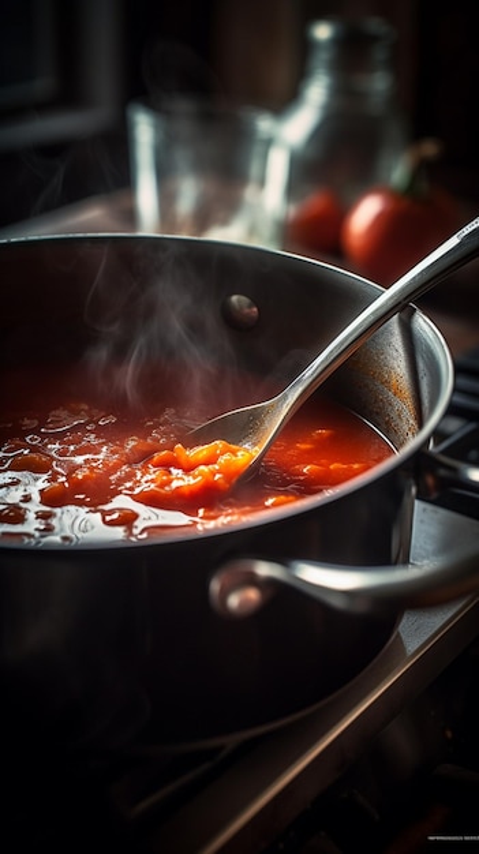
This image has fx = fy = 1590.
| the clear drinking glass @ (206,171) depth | 113 cm. |
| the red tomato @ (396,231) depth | 105 cm. |
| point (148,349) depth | 89 cm. |
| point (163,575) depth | 64 cm. |
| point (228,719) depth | 68 cm. |
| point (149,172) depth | 112 cm. |
